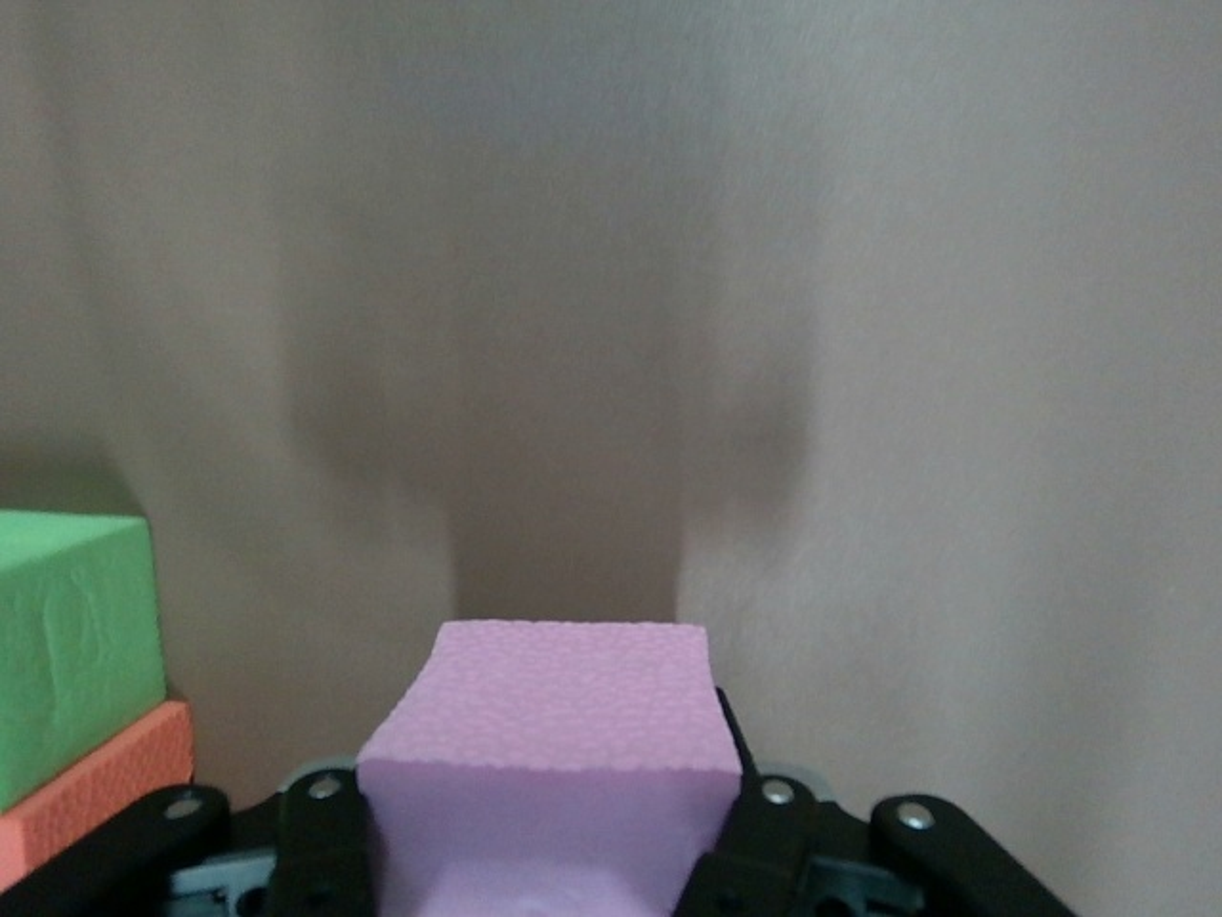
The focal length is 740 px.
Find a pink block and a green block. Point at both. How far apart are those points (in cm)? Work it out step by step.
Pink block: at (548, 774), depth ≈ 10.5 cm
Green block: at (83, 669), depth ≈ 20.1 cm
Gap in the image plane ≈ 13.7 cm
Depth gap = 20.1 − 10.5 = 9.6 cm
Total distance = √(gap in the image plane² + depth gap²) = √(13.7² + 9.6²) = 16.7 cm
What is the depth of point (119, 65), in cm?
20.2
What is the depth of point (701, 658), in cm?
14.3
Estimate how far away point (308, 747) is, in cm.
23.2
